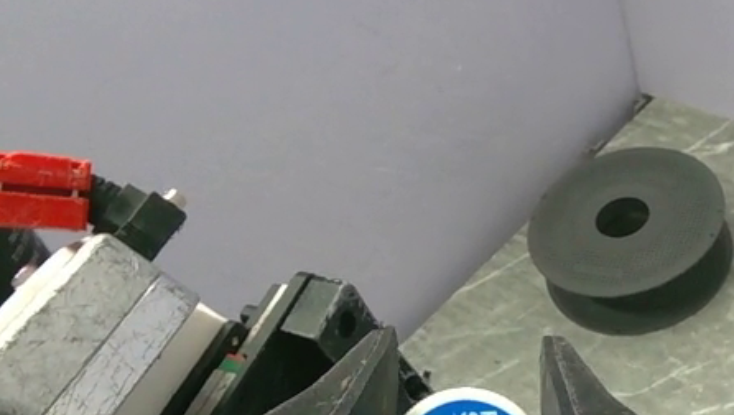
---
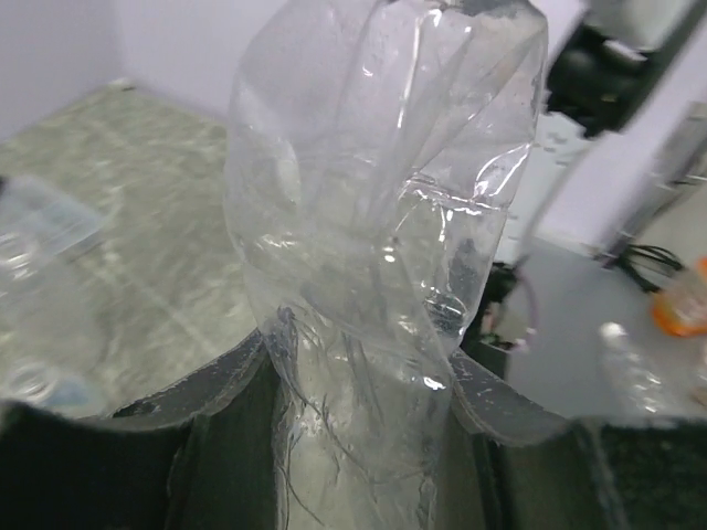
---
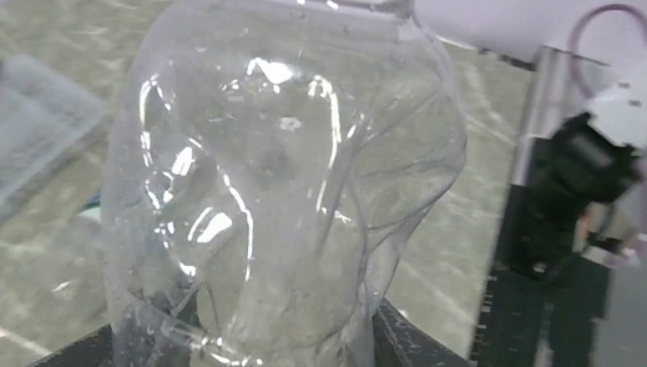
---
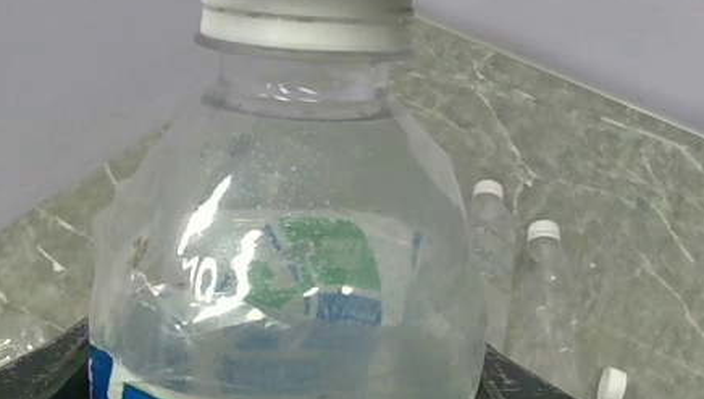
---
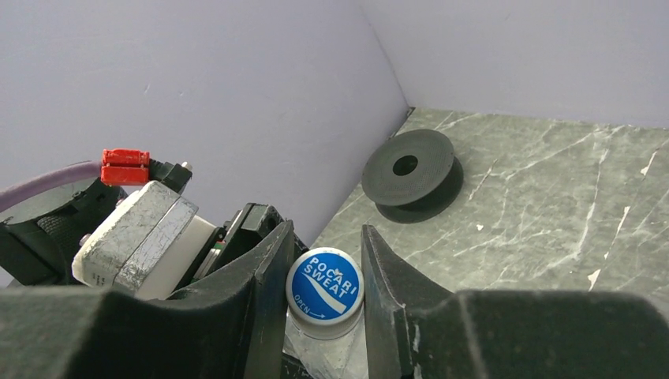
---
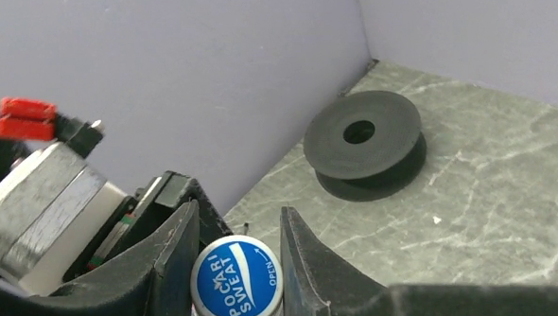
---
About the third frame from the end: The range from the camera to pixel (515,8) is 0.97 metres.
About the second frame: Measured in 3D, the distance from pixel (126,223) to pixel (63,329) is 0.20 metres.
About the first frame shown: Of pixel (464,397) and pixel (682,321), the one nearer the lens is pixel (464,397).
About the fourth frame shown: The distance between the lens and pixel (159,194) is 0.10 metres.
